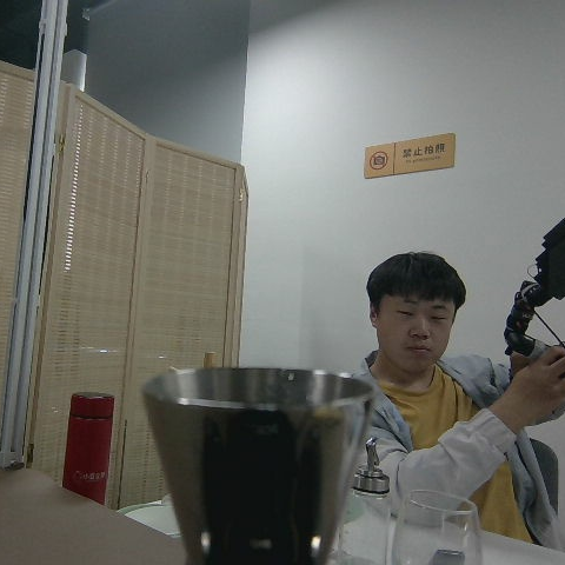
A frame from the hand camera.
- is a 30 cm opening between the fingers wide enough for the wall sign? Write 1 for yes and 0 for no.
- 1
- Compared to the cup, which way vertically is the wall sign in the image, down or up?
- up
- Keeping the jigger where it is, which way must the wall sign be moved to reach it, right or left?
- left
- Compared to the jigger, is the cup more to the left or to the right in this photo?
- right
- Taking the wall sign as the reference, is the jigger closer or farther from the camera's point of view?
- closer
